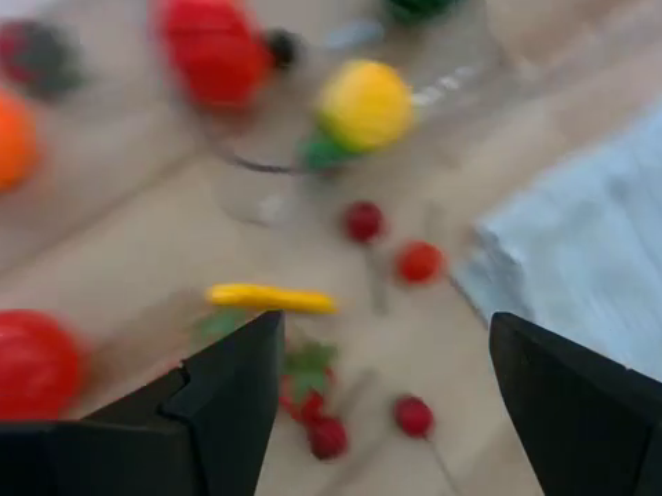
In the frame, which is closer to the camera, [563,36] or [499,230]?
[499,230]

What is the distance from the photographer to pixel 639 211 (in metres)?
0.28

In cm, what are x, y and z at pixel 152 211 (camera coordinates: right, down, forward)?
(-9.6, -2.0, 24.5)

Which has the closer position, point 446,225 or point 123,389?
point 123,389

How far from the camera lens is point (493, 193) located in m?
0.29

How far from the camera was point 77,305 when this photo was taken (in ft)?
0.75

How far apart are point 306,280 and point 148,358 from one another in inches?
3.60

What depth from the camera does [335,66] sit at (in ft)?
0.94

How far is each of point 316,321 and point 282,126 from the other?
11.9cm

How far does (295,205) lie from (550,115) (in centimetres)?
20.1

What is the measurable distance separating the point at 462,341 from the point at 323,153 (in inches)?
5.45

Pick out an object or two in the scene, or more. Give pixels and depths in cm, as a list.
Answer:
- red fruit (7, 365): 18.4 cm

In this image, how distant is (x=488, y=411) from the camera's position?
0.26 m

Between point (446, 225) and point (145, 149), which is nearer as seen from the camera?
point (145, 149)

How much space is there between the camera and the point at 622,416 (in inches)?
2.40

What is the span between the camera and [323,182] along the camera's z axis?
0.27 meters

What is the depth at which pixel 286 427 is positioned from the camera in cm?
23.5

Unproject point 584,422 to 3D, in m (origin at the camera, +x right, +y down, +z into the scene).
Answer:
(0.041, 0.028, 0.069)
